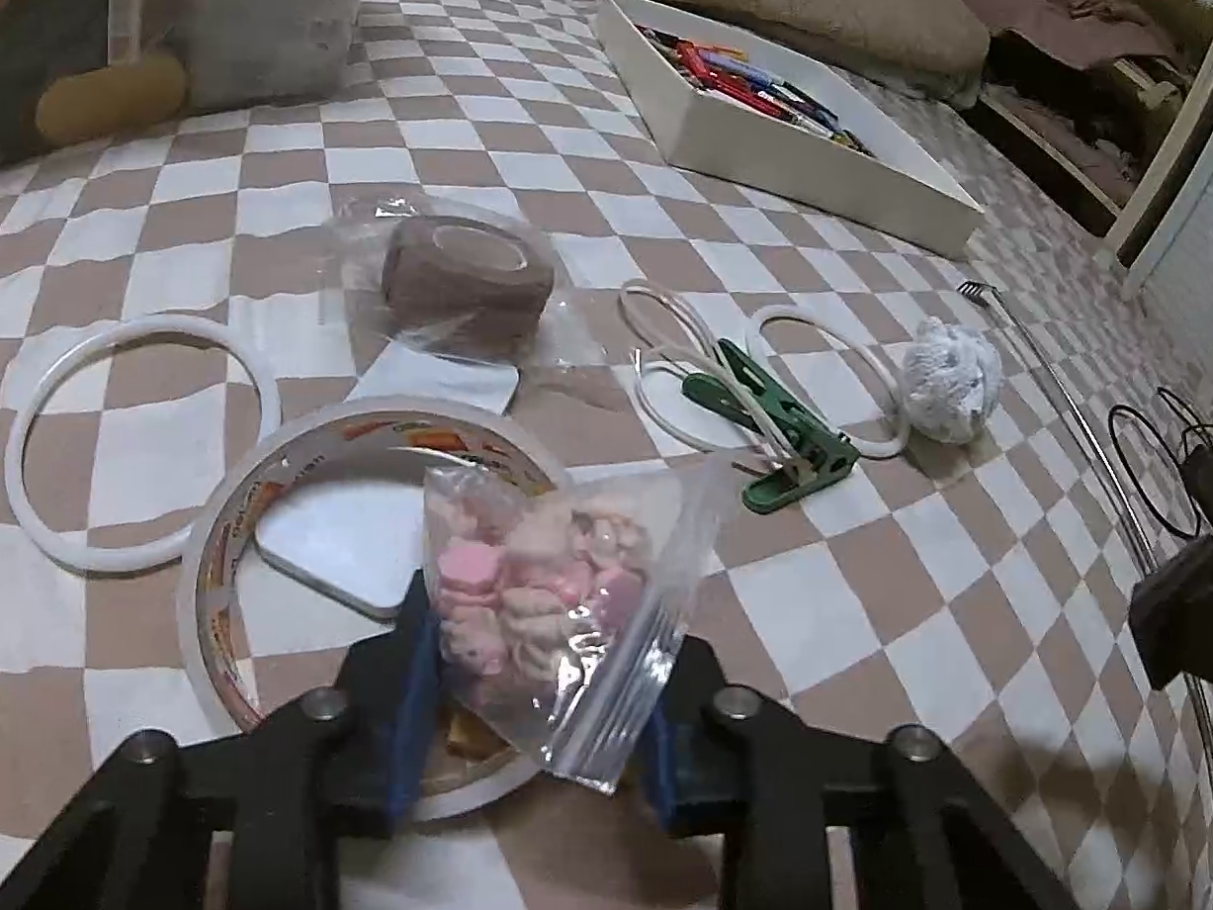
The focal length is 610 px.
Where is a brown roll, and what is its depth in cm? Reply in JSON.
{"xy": [467, 284], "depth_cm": 16.3}
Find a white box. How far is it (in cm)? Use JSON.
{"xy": [901, 191], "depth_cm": 33.0}
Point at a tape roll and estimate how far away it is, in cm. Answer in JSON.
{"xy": [362, 427], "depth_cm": 13.7}
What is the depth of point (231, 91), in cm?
27.5
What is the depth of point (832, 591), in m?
0.155
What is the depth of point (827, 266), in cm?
29.4
